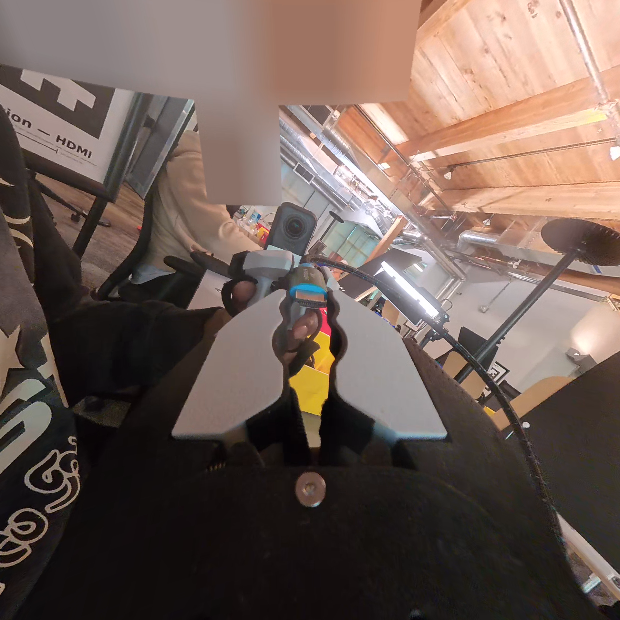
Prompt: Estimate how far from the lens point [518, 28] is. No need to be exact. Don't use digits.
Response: seven feet

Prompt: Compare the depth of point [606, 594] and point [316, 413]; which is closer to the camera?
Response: point [316, 413]

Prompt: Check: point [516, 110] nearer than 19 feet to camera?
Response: yes

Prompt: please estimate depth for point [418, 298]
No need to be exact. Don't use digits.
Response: three feet

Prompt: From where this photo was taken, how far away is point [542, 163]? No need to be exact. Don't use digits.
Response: ten feet

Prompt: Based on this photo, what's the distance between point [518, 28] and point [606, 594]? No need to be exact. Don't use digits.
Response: sixteen feet

